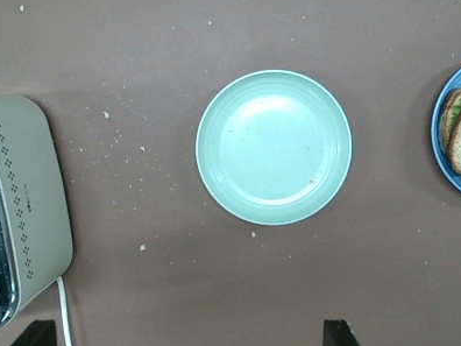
**what depth is the blue plate at [275, 131] at
Measure in mm.**
593

**Exceeds 80 millimetres in width: the blue plate at [275, 131]? Answer yes or no.**
yes

